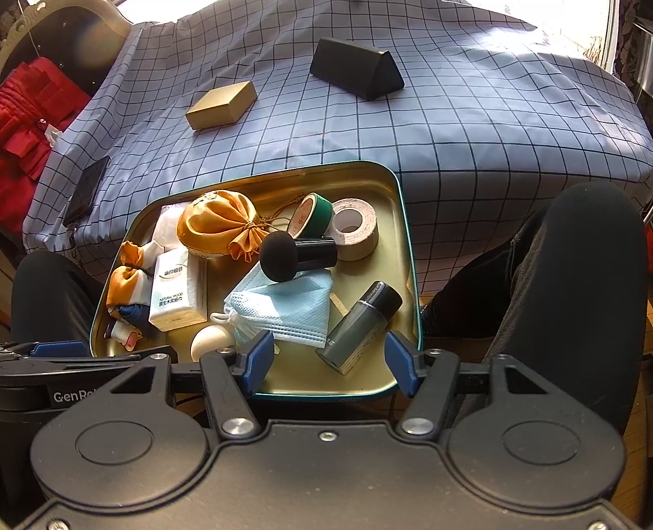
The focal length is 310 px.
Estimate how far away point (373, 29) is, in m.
0.500
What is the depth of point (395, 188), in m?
0.266
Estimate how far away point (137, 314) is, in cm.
24.3
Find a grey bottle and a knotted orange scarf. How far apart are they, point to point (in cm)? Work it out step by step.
Grey bottle: pixel (359, 325), depth ~ 20.9 cm
Knotted orange scarf: pixel (126, 281), depth ~ 24.6 cm
Gap across the image ~ 21.7 cm
Depth gap = 24.6 - 20.9 = 3.7 cm
Straight-line distance = sqrt(gap across the image**2 + depth gap**2) = sqrt(21.7**2 + 3.7**2) = 22.0 cm
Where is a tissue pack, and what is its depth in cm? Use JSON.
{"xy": [176, 294], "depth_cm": 24.8}
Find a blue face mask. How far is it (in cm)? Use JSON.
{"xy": [285, 306], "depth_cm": 21.3}
